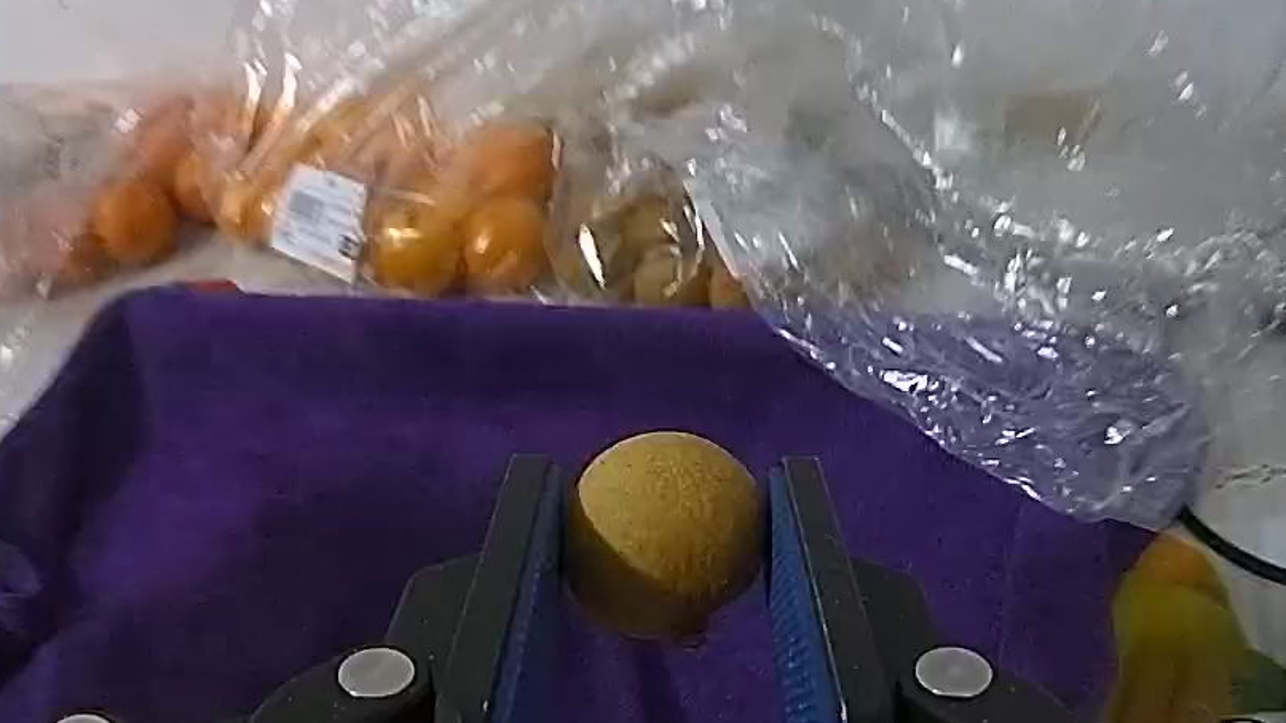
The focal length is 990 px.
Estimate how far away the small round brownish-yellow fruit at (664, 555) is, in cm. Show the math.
Actual size ≈ 2.5 cm
Edges: (664, 431), (664, 639)
Size in the image = 639 - 431 = 208 px
Distance = focal length * actual size / size in the image = 990 * 2.5 / 208 = 11.9 cm
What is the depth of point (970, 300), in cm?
24.5
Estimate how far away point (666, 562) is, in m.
0.108
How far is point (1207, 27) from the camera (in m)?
0.189
